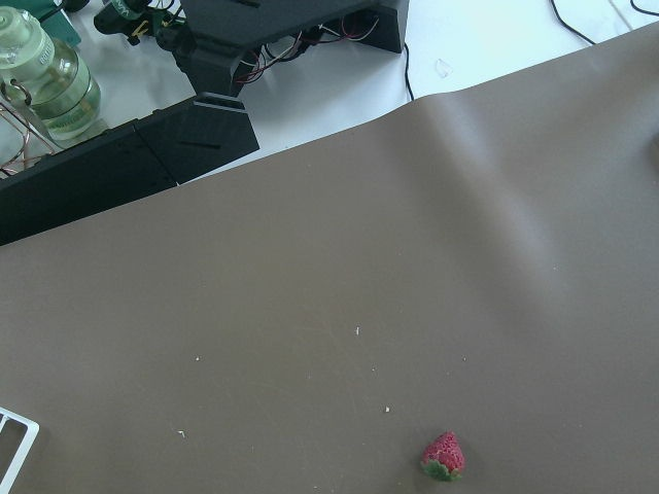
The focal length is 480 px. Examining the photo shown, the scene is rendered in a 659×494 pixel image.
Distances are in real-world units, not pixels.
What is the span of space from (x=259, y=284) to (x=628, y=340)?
1.087 feet

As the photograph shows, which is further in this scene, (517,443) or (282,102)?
(282,102)

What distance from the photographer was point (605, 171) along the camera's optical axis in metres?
0.470

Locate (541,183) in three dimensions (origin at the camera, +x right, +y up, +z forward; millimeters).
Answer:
(207, 65, 469)

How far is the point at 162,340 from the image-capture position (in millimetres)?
437

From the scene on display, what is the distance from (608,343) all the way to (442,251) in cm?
16.2

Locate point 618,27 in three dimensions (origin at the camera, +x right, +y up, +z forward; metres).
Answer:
(0.393, 0.304, 0.649)

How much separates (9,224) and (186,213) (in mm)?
184

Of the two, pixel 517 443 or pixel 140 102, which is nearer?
pixel 517 443

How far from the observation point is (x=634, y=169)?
46.9cm

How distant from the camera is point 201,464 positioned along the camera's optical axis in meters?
0.401

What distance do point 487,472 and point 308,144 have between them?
1.129 ft

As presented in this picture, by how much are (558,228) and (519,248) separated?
0.142 ft

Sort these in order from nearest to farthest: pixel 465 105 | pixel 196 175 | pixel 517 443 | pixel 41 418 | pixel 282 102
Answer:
pixel 517 443 → pixel 41 418 → pixel 465 105 → pixel 196 175 → pixel 282 102

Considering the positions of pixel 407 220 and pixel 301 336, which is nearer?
pixel 301 336

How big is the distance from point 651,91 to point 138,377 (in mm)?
582

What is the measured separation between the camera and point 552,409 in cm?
40.2

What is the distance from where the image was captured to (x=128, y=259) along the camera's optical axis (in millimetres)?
465

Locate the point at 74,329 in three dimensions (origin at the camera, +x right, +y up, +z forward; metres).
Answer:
(-0.237, -0.075, 0.444)

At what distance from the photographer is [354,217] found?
1.533 ft

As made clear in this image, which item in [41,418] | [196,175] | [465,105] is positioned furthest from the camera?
[196,175]

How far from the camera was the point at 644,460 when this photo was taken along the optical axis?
38.5cm

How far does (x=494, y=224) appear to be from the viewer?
457mm
